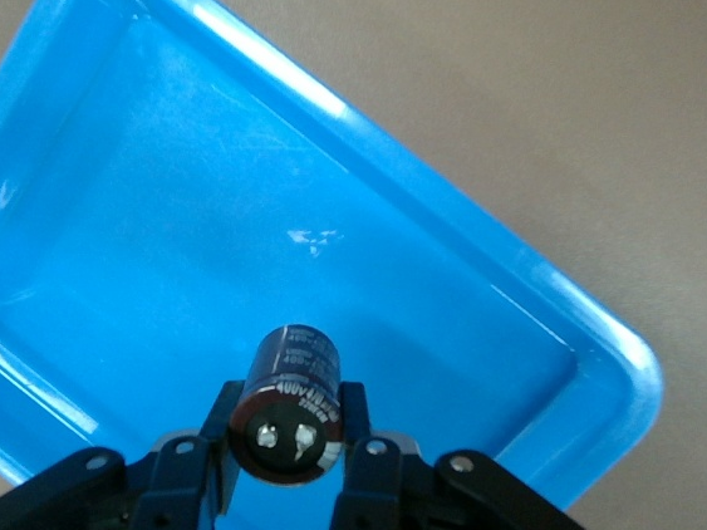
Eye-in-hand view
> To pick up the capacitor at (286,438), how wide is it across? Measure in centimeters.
2.6 cm
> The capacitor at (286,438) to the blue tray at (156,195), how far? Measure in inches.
6.7 in
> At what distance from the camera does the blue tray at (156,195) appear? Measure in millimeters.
255 mm
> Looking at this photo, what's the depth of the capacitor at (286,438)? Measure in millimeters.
125 mm
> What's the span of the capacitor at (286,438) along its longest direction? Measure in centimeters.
4.8 cm
